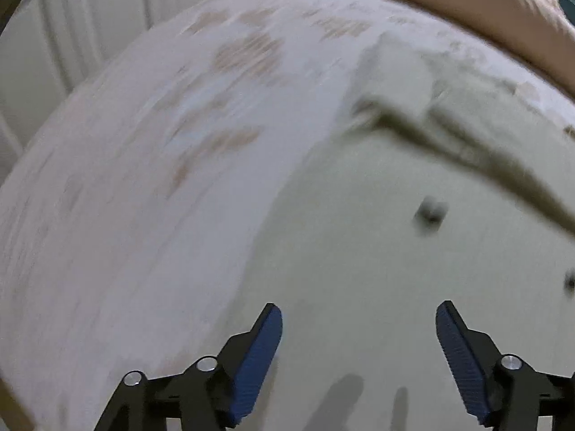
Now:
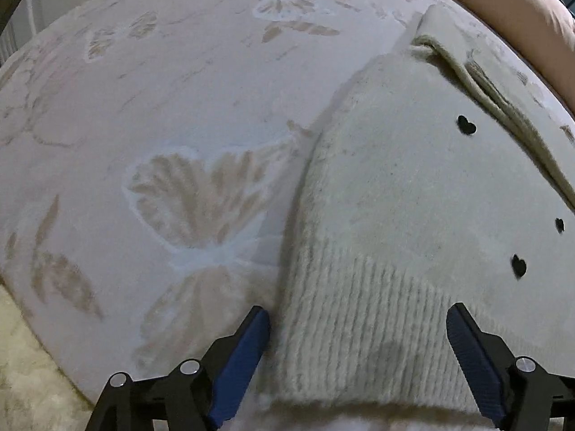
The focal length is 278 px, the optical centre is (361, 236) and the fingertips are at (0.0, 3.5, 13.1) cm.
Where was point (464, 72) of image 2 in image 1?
[424, 129]
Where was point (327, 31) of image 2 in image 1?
[245, 139]
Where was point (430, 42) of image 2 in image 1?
[374, 102]
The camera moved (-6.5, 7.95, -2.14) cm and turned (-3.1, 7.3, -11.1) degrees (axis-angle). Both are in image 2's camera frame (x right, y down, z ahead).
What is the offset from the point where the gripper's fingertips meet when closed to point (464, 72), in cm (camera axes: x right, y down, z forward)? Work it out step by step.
In image 1: (424, 129)
Lens distortion: too large to triangulate
Estimated depth ≈ 23.8 cm
Right of the camera ≈ 10.8 cm
Down from the camera ≈ -17.1 cm
Offset = (right, down, depth) − fingertips = (10.8, -17.1, 23.8) − (0.0, 3.5, 13.1) = (10.8, -20.6, 10.7) cm
Would closing now pinch that exact spot? no
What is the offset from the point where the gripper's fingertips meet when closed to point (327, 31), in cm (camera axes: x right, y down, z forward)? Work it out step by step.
In image 1: (245, 139)
Lens distortion: large, but it mostly cancels out here
With the camera's turn undone = (245, 139) rotated by (3.1, -7.3, 11.1) degrees = (223, 89)
Shift in x = 223 − 327 = -104 px
Pixels from centre = 223 − 361 = -138 px
Depth = (focal length × move right − pixels from centre × move ahead) / shift = (278 × (-6.5) − (-138) × (-2.14)) / (-104) = (-1807 − 295.32) / (-104) = -2102.32 / (-104) = 20.2 cm
Right of the camera ≈ -3.1 cm
Down from the camera ≈ -18.8 cm
Offset = (right, down, depth) − fingertips = (-3.1, -18.8, 20.2) − (0.0, 3.5, 13.1) = (-3.1, -22.3, 7.1) cm
Would closing now pinch that exact spot? no
